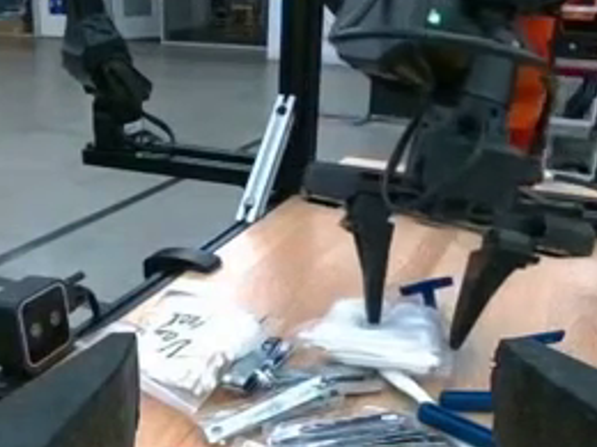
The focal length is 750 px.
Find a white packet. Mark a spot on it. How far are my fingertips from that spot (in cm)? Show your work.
Where the fingertips would meet: at (309, 362), depth ≈ 10.9 cm
White packet: at (384, 344), depth ≈ 46.5 cm
Ahead = object depth - fingertip depth = 46.5 - 10.9 = 35.6 cm
Right of the fingertips ≈ 8.1 cm
Down from the fingertips ≈ 5.0 cm
Total distance = √(ahead² + right² + down²) = √(35.6² + 8.1² + 5.0²) = 36.9 cm
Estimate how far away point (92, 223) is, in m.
2.996
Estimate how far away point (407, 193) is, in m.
0.448
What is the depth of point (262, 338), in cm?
49.5
